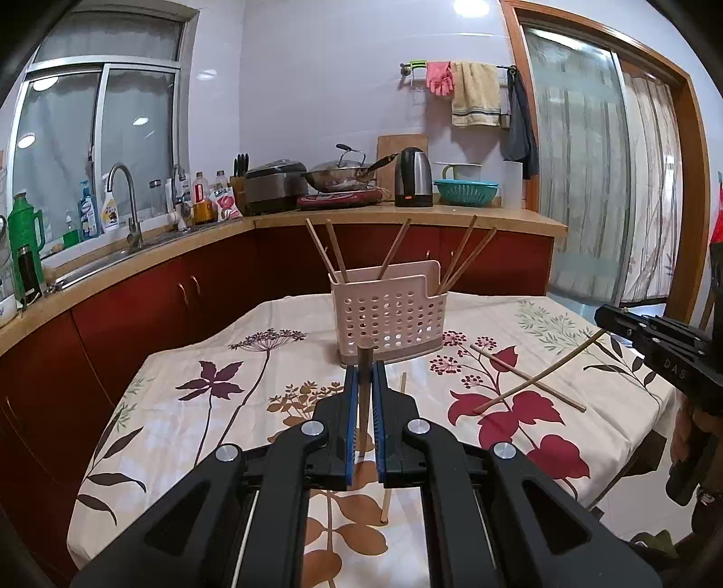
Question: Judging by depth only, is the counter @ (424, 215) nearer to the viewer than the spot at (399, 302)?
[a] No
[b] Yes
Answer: [a]

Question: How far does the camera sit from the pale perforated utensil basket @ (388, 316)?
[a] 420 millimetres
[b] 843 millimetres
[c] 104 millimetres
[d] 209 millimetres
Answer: [a]

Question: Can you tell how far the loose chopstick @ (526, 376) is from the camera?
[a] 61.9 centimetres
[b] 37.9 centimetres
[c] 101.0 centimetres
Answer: [b]

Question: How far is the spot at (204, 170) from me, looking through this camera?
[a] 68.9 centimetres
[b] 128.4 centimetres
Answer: [b]

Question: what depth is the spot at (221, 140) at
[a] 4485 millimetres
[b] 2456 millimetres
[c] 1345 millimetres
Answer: [c]

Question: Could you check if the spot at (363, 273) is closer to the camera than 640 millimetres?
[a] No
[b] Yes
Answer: [b]

